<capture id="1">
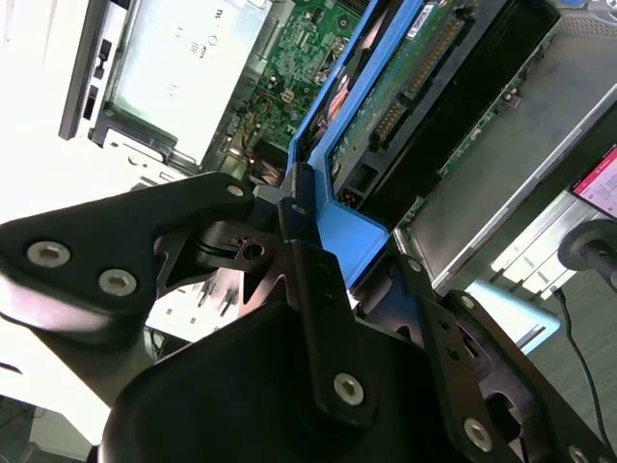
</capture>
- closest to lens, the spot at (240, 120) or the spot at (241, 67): The spot at (241, 67)
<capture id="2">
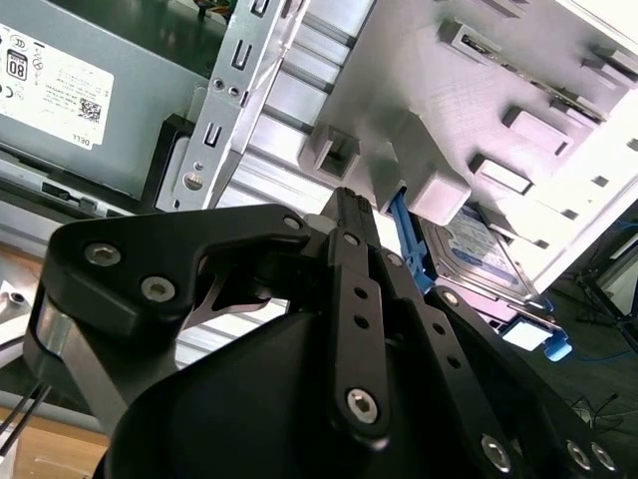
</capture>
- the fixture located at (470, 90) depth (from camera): 32.2 cm
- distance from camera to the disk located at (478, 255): 28.6 cm
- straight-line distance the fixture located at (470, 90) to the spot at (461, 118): 2.3 cm
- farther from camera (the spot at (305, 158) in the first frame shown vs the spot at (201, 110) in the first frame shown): The spot at (201, 110) in the first frame shown
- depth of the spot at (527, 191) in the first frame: 30.2 cm
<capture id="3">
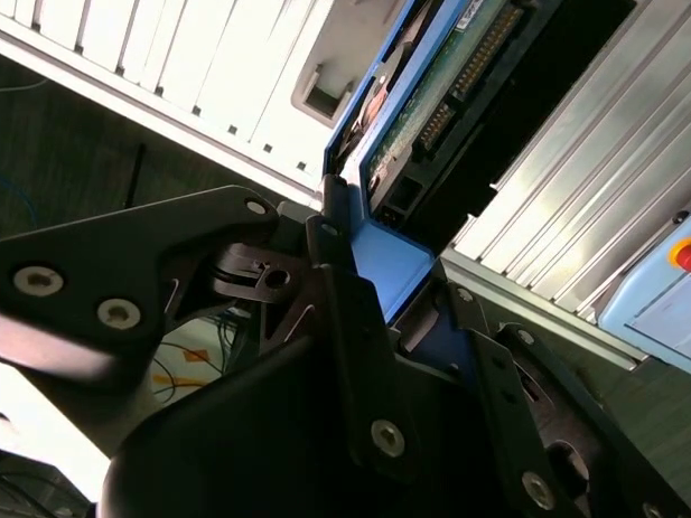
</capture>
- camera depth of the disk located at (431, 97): 12.9 cm
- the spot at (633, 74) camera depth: 42.5 cm
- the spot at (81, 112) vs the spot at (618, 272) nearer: The spot at (618, 272)
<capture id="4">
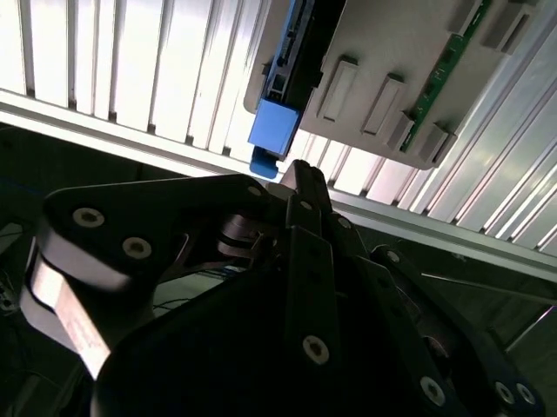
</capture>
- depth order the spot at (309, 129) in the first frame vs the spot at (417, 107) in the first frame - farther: The spot at (309, 129) in the first frame
